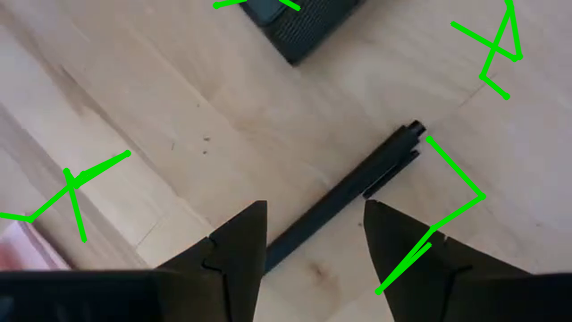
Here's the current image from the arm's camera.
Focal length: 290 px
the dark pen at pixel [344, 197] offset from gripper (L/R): Right by 15 millimeters
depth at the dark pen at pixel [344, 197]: 132 millimeters
